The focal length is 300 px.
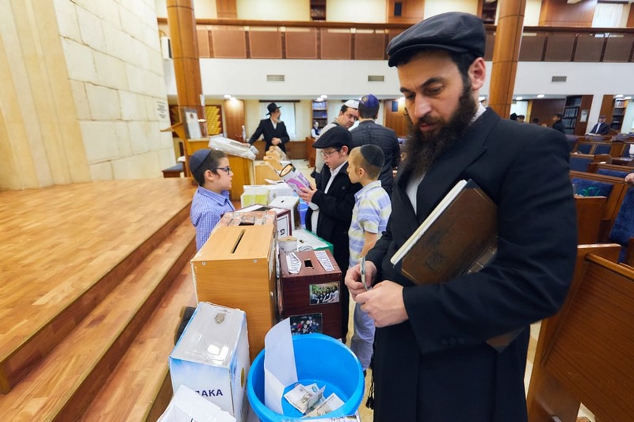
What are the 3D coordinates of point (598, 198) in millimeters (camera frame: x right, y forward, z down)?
(2455, 2609, -110)

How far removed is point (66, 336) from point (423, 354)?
5.92 ft

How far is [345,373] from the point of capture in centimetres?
110

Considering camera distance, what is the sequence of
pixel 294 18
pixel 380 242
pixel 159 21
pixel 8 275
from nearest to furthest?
pixel 380 242
pixel 8 275
pixel 159 21
pixel 294 18

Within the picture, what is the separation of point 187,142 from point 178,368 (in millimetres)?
3873

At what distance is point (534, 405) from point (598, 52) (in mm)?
13073

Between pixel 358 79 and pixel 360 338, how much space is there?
8.52 metres

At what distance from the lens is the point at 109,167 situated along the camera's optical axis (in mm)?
5531

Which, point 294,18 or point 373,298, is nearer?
point 373,298

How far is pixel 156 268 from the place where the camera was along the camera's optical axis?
232cm

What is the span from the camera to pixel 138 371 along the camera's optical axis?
4.79 feet

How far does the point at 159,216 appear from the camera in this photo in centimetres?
319

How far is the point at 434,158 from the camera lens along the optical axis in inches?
28.2

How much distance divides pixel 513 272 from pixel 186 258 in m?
2.67

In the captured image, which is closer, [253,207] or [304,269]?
[304,269]

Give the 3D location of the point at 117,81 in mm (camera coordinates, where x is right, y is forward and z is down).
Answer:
(-3898, 5840, -2523)

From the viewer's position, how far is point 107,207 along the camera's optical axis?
11.7 feet

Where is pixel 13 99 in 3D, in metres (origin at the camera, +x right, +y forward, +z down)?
(-4.16, 4.10, -1.53)

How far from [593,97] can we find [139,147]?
546 inches

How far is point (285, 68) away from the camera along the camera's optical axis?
28.2ft

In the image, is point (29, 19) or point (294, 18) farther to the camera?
point (294, 18)

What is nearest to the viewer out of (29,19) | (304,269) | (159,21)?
(304,269)

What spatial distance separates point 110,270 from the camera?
1997 millimetres
